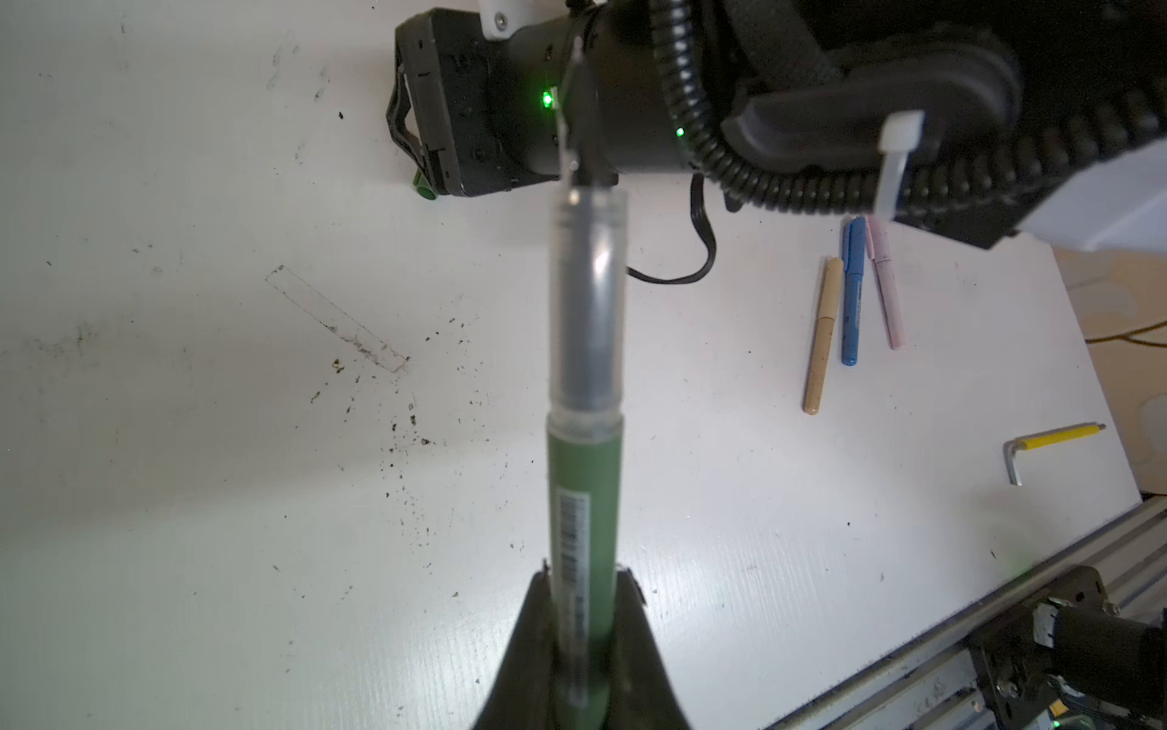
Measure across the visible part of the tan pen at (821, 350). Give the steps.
True size ≈ 13.9 cm
Opposite edges: (811, 414), (836, 257)
Apparent size = √((836 − 811)² + (414 − 257)²) = 159 px
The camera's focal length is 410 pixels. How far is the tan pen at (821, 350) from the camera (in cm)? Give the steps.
Distance = focal length × true size ÷ apparent size = 410 × 13.9 ÷ 159 = 35.8 cm
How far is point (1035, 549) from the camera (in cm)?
39.3
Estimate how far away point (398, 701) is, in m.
0.210
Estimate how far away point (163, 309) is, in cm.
20.9
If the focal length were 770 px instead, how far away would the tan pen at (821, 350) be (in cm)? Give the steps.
Distance = focal length × true size ÷ apparent size = 770 × 13.9 ÷ 159 = 67.3 cm
